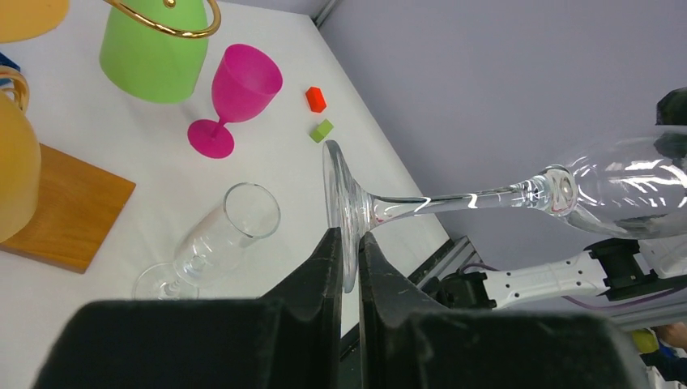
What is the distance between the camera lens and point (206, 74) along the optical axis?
2.049 feet

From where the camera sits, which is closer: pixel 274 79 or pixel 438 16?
pixel 274 79

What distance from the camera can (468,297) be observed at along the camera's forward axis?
561mm

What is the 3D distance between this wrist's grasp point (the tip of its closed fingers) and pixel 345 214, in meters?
0.014

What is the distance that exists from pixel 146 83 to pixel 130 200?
204mm

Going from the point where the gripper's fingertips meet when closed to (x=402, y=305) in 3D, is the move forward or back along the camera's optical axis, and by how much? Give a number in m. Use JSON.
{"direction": "back", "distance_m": 0.076}

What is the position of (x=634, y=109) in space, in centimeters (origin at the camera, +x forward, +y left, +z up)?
(64.3, -53.1, 15.9)

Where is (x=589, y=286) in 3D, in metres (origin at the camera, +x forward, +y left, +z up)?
(0.546, -0.379, -0.145)

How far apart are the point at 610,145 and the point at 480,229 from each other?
2.509 feet

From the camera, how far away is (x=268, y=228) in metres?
0.272

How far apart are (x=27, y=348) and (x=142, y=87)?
26.9 centimetres

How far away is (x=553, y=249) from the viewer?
79.4 cm

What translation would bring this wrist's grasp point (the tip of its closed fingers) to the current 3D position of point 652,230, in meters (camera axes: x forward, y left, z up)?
(0.017, -0.145, 0.002)

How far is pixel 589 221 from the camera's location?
167 millimetres

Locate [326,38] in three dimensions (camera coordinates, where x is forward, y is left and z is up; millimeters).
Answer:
(1014, 67, 453)

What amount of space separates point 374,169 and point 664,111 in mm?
597

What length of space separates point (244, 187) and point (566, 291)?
53.7cm

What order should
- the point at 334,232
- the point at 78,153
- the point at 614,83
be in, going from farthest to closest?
the point at 614,83 > the point at 78,153 > the point at 334,232

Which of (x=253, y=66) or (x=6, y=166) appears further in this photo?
(x=253, y=66)

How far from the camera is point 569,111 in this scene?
2.311ft

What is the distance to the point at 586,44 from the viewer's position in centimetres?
65.9

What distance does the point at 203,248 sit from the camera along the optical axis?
0.978 ft

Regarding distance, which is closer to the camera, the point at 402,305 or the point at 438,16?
the point at 402,305

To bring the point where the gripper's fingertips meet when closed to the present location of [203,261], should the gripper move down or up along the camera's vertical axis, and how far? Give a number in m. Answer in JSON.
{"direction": "down", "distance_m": 0.041}

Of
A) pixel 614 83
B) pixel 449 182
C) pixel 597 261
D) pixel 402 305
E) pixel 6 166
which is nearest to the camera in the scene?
pixel 402 305

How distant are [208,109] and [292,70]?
0.261 metres

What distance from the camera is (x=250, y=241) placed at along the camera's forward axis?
26.3cm
